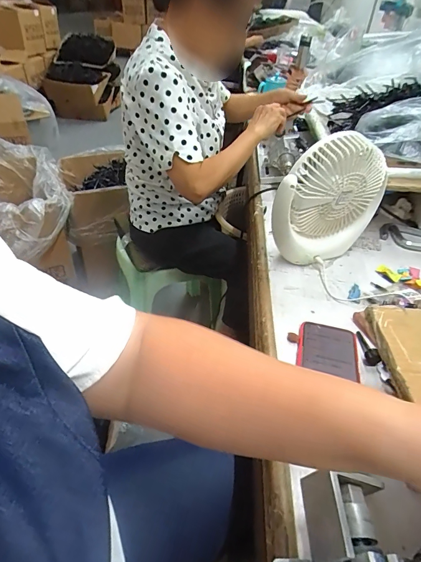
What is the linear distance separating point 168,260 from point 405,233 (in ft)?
1.890

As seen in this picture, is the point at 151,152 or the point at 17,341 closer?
the point at 17,341

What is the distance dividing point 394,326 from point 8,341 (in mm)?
328

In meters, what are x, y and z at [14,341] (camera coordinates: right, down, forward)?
(-0.115, 0.036, 0.210)

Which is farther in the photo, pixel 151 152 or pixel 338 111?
pixel 338 111

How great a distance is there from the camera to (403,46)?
1.114m

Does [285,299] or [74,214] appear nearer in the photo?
[285,299]

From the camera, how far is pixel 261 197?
0.812 meters

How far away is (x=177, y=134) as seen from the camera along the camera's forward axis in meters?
0.715

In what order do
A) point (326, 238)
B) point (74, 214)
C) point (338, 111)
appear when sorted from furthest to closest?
point (74, 214) → point (338, 111) → point (326, 238)

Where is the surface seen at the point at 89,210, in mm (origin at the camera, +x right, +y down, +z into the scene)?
(-492, -286, 1463)

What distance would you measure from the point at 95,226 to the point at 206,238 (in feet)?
2.340

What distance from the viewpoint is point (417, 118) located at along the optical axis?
0.694m

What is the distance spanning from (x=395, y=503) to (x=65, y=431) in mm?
325

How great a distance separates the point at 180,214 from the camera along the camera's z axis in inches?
37.19

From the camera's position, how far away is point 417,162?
682mm

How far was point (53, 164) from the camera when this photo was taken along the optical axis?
1.518m

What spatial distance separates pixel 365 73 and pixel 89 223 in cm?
112.3

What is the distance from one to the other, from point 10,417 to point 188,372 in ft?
0.384

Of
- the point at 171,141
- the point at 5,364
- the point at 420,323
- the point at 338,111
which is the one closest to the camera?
the point at 5,364

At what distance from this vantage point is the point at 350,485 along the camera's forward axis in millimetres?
292

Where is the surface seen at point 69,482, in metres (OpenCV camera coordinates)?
(-0.089, 0.128, 0.227)

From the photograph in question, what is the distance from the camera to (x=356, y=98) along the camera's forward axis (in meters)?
0.944
